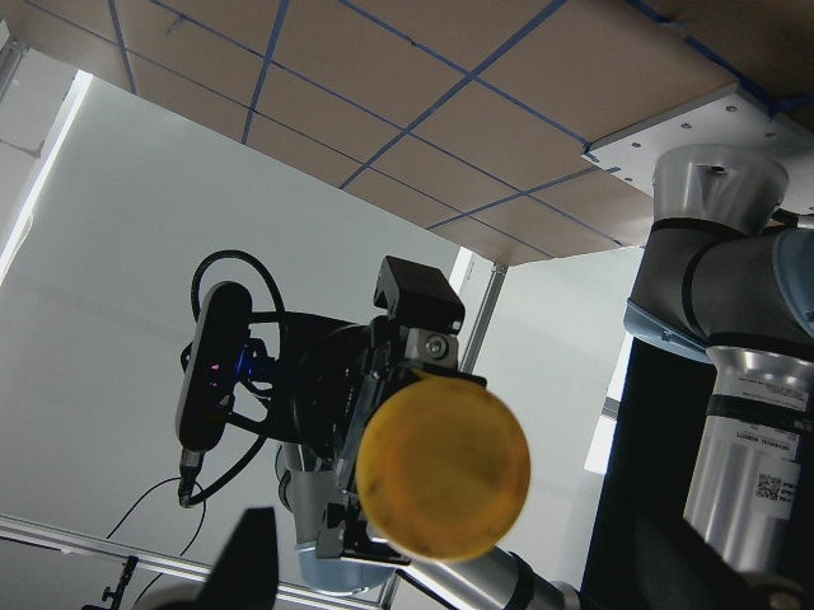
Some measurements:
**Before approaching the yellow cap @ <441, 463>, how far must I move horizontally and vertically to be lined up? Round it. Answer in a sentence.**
Move 0.00m to the left and 0.02m up to align with the yellow cap @ <441, 463>.

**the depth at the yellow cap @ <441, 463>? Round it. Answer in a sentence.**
The depth is 0.14m.

